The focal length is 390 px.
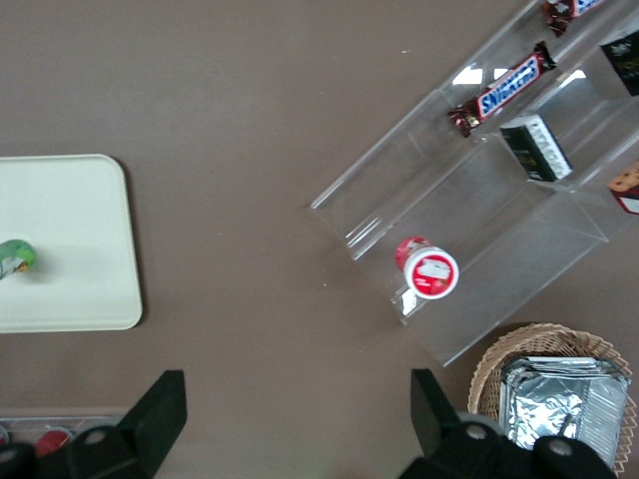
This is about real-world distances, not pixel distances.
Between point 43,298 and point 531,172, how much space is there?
711 mm

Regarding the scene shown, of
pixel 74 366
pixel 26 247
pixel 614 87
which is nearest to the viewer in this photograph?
pixel 614 87

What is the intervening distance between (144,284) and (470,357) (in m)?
0.521

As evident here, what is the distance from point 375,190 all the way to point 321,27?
0.758ft

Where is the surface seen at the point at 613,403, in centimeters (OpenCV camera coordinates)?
(40.4, 22.9, 53.2)

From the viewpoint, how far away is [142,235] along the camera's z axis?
57.2 cm

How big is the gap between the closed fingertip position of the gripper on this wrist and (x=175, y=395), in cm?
4.8

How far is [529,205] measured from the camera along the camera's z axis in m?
0.533

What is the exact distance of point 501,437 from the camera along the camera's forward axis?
9.4cm

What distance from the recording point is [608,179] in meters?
0.405

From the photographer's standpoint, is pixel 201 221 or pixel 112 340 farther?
pixel 112 340

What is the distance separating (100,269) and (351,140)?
1.392 ft

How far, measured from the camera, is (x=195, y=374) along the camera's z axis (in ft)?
2.022

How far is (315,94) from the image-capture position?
530 mm

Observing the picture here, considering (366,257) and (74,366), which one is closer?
(366,257)

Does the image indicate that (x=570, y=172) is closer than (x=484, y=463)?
No

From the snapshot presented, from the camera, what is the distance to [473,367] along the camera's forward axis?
609 millimetres

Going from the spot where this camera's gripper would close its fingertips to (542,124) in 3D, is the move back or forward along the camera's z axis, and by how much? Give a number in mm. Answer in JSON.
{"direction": "forward", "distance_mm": 241}

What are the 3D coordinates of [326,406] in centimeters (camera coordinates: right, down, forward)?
(0.5, 27.2, 62.5)

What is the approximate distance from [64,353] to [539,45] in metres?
0.815

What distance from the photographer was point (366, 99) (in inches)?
20.88

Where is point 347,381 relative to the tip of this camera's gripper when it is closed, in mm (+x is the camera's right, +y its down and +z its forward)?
(48, 174, 461)

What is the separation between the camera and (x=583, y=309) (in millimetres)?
589

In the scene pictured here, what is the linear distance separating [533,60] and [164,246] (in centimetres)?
56.0

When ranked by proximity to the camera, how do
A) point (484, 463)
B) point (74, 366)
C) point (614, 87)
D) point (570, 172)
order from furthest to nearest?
point (74, 366)
point (614, 87)
point (570, 172)
point (484, 463)

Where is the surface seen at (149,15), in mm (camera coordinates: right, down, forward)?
(-235, -302, 512)

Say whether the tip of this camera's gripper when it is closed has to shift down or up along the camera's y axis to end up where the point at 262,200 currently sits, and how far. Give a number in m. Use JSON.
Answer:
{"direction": "up", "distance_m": 0.111}
